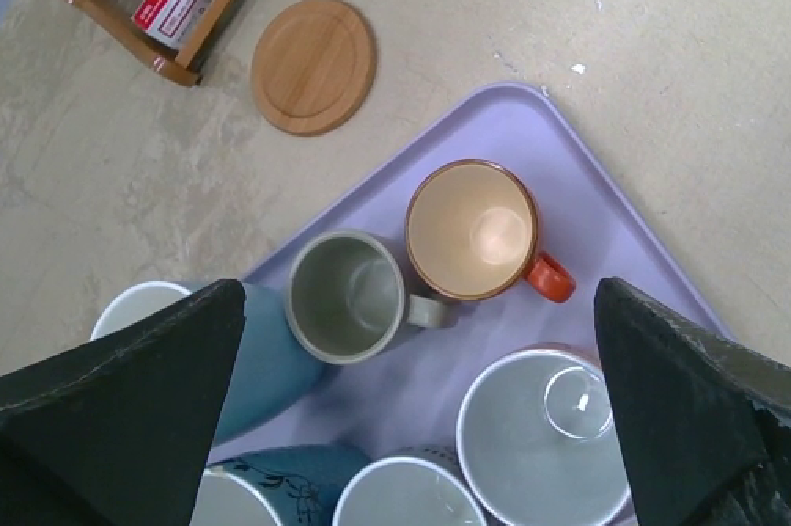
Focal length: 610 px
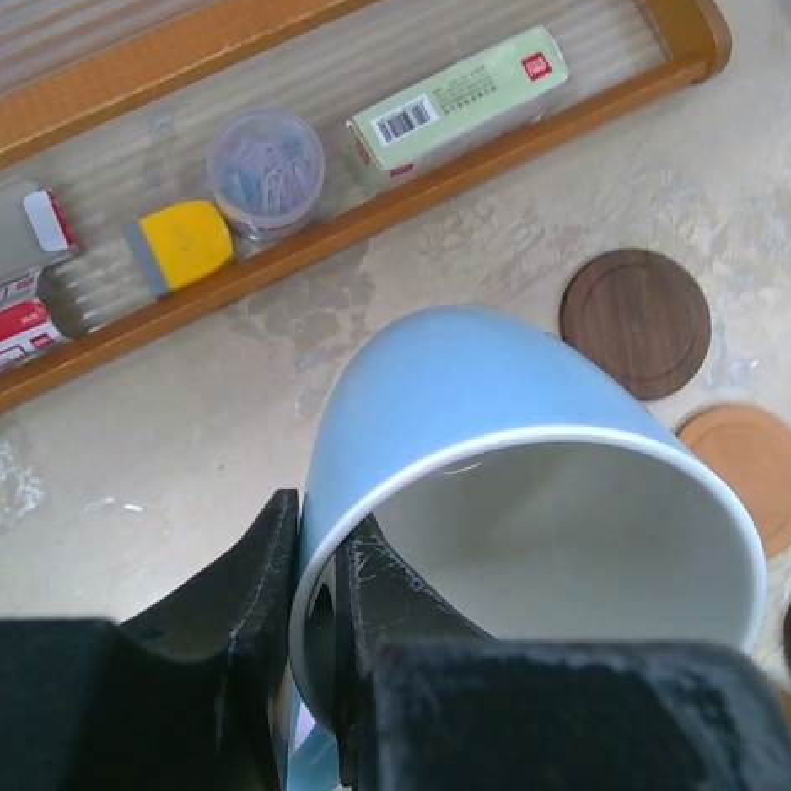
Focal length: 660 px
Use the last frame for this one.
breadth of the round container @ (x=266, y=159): 61 mm
